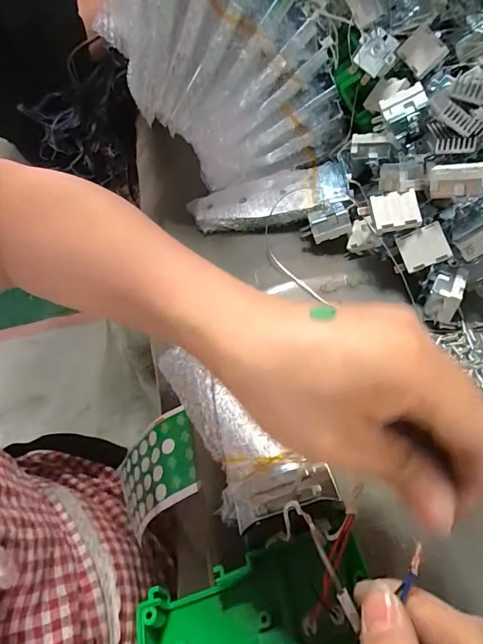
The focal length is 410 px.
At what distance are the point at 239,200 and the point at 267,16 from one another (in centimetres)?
15.9

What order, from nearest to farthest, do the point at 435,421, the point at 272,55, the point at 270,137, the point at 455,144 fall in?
the point at 435,421 → the point at 455,144 → the point at 272,55 → the point at 270,137

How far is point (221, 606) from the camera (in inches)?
9.38

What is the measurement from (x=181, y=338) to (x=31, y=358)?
4.194 ft

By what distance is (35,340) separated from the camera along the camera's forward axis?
132.9 centimetres

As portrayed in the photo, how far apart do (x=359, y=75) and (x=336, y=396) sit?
0.357 m

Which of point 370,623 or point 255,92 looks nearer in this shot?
point 370,623

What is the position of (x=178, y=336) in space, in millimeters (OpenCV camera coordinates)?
(-27, 5, 182)

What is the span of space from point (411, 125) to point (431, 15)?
0.329 feet

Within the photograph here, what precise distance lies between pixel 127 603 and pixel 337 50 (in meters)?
0.502

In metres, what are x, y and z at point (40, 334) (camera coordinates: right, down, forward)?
(-0.621, 0.030, 1.336)

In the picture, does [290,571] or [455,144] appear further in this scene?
[455,144]

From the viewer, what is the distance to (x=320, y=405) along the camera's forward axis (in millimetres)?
143

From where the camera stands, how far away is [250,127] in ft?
1.266

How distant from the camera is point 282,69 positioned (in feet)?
1.147

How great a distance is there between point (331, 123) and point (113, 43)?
248 mm

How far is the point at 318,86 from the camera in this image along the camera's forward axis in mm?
375

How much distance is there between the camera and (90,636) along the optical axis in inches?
10.63

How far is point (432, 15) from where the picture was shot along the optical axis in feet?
1.043

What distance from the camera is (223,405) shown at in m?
0.283

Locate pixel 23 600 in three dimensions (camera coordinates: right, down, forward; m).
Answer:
(-0.109, 0.139, 0.230)

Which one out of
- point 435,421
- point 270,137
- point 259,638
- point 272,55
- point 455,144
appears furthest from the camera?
point 270,137

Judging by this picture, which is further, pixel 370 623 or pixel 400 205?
pixel 400 205
